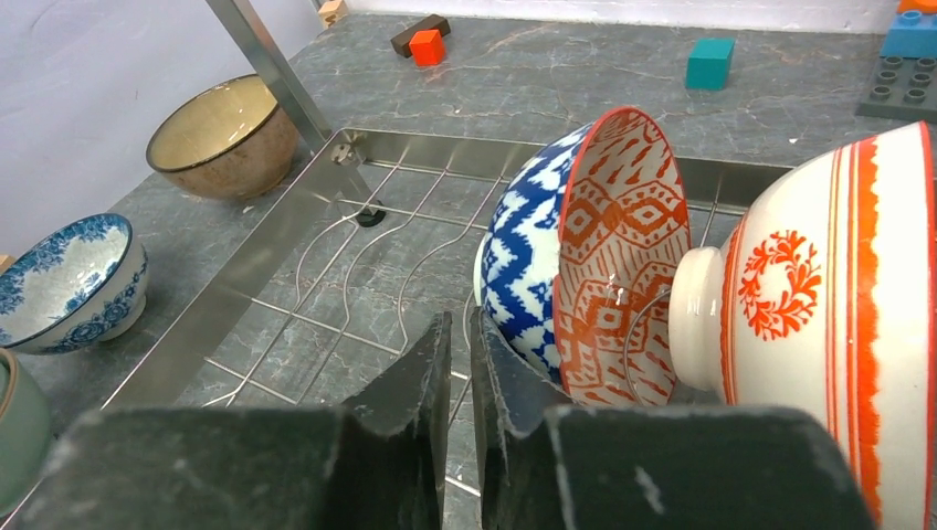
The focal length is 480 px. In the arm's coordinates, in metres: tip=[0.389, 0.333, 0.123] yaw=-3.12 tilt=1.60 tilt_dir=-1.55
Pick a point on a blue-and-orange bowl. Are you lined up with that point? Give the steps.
Blue-and-orange bowl: pixel (530, 243)
Spot straight below the gripper: (522, 446)
Offset right in the image ≈ 0.026 m
Offset up in the image ≈ 0.004 m
Image right, in the arm's axes = (cos(yaw), sin(yaw)) = (cos(-3.12), sin(-3.12)) = (-1.000, -0.022)
Image up, in the arm's axes = (-sin(yaw), cos(yaw)) = (0.022, -1.000)
Move = offset right × image right + offset up × image up = 0.026 × (-1.000, -0.022) + 0.004 × (0.022, -1.000) = (-0.026, -0.005) m
Goal = tip + move = (0.389, 0.333) + (-0.026, -0.005) = (0.363, 0.328) m
Length of the move = √((-0.026)² + (-0.005)²) = 0.026 m
Lined up (within 0.02 m)? 0.026 ≥ 0.02, so no
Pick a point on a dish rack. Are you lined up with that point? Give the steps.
Dish rack: pixel (254, 276)
Spot straight below the gripper: (522, 446)
Offset right in the image ≈ -0.138 m
Offset up in the image ≈ 0.088 m
Image right, in the arm's axes = (cos(yaw), sin(yaw)) = (cos(-3.12), sin(-3.12)) = (-1.000, -0.022)
Image up, in the arm's axes = (-sin(yaw), cos(yaw)) = (0.022, -1.000)
Move = offset right × image right + offset up × image up = -0.138 × (-1.000, -0.022) + 0.088 × (0.022, -1.000) = (0.140, -0.085) m
Goal = tip + move = (0.389, 0.333) + (0.140, -0.085) = (0.529, 0.248) m
Length of the move = √(0.140² + (-0.085)²) = 0.164 m
Lined up (within 0.02 m)? 0.164 ≥ 0.02, so no
